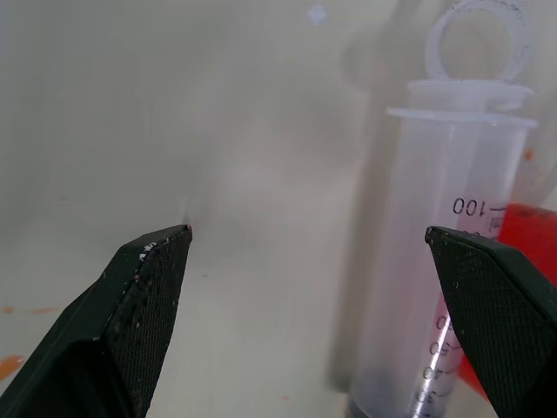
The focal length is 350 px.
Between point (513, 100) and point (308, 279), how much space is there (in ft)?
0.301

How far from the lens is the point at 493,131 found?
10.6cm

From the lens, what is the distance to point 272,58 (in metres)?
0.102

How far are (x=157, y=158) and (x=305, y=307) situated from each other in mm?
76

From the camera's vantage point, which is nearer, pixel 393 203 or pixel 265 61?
pixel 265 61

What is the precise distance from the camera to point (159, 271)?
77mm

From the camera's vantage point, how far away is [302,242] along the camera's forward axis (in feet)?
0.402

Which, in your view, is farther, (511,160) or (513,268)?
(511,160)

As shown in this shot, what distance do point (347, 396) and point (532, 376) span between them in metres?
0.108

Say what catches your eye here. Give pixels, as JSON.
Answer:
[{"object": "barrel", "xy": [427, 262]}]

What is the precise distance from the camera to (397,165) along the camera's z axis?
0.125 metres

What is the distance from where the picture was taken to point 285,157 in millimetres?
112

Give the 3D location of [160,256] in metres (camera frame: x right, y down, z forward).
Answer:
(-0.027, 0.010, 0.077)

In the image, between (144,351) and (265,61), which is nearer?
(144,351)

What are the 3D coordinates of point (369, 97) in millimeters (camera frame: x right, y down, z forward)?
(31, -39, 116)

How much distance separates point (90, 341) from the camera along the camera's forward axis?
0.054 metres

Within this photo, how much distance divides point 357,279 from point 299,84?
0.076 meters

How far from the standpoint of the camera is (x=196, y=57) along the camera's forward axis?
9.4 cm
